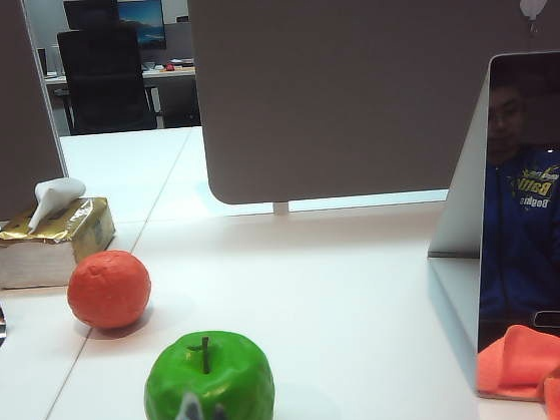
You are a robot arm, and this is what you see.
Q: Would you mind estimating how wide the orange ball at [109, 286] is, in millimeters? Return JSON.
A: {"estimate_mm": 69}
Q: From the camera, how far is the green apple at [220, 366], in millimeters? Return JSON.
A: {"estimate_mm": 263}
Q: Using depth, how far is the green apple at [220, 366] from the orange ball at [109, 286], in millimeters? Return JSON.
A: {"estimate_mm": 166}
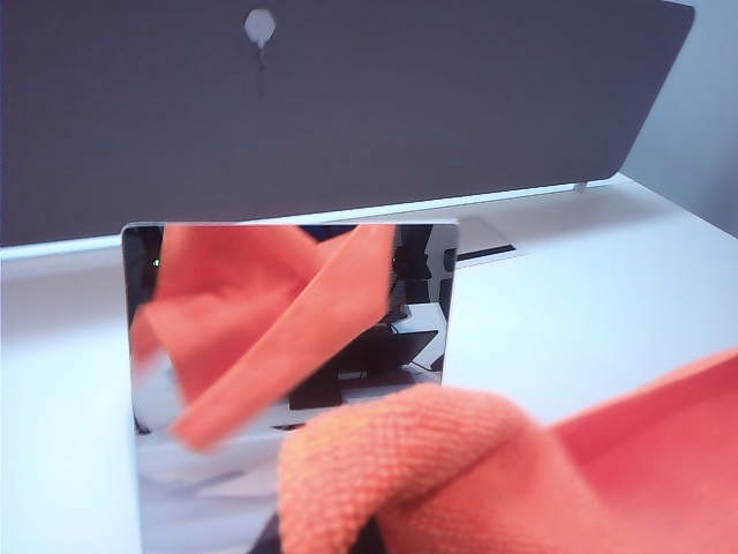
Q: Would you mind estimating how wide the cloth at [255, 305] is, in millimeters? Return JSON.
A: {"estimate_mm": 126}
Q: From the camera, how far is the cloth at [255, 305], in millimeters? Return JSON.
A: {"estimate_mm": 294}
